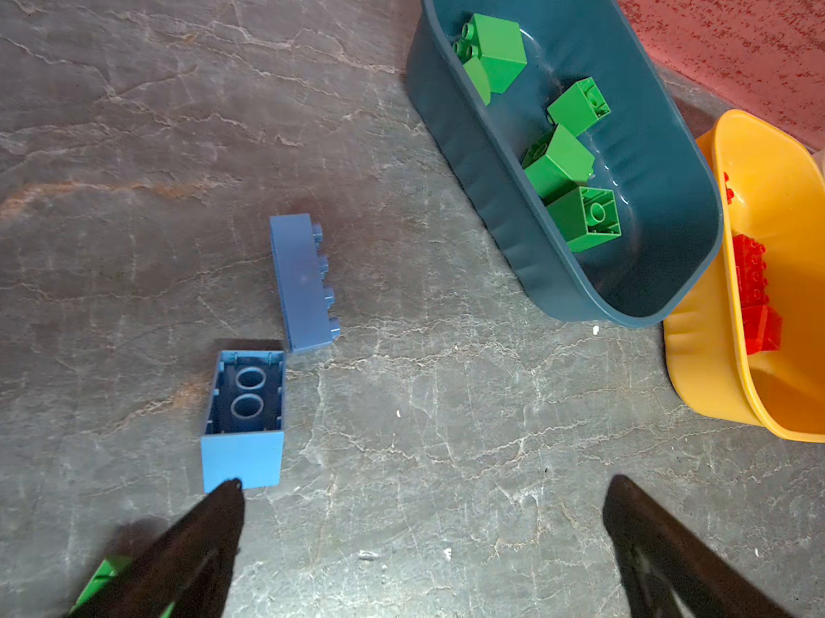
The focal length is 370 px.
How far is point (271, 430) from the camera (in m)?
0.165
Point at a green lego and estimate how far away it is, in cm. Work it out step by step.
Position in the image: (578, 109)
Edges: (556, 124), (600, 91)
Apparent size = sqrt((600 - 556)**2 + (124 - 91)**2) = 55 px
Real size ~ 4.2 cm
Depth = focal length * real size / apparent size = 370 * 4.2 / 55 = 28.3 cm
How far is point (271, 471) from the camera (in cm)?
16.9
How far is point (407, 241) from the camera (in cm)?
24.2
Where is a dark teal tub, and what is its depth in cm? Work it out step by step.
Position in the image: (626, 281)
Edges: (464, 189), (658, 78)
Apparent size = sqrt((658 - 464)**2 + (189 - 78)**2) = 224 px
Real size ~ 16.5 cm
Depth = focal length * real size / apparent size = 370 * 16.5 / 224 = 27.3 cm
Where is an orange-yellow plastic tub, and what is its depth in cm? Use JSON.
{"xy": [796, 390], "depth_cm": 33.1}
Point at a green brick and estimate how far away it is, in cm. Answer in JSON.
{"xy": [491, 37], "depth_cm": 25.6}
